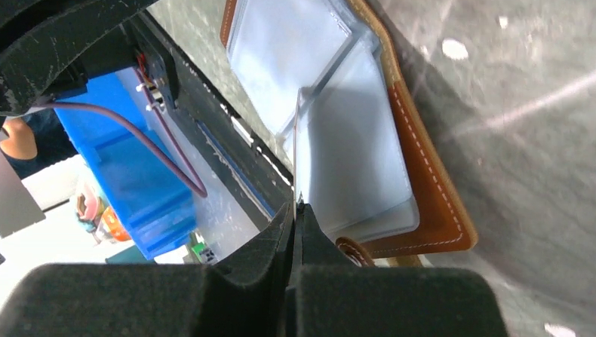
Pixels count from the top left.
Which one's nearer, the spot at pixel [264, 62] or the spot at pixel [536, 162]?
=> the spot at pixel [536, 162]
Which one's nearer, the spot at pixel [195, 4] or the spot at pixel [502, 286]?
=> the spot at pixel [502, 286]
Find out if the spot at pixel [385, 15] is farther than 0.23 m from the camera
=> no
What depth does the camera see the spot at pixel [359, 58] at?
=> 0.116 m
Where along the depth axis is the spot at pixel [497, 243], counting from the camera?
=> 0.116 m
